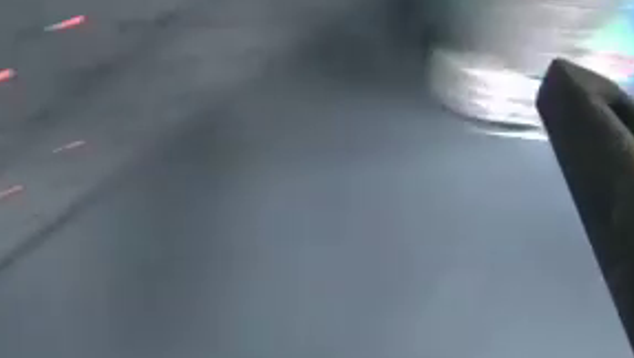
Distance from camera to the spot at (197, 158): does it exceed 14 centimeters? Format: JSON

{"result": true}

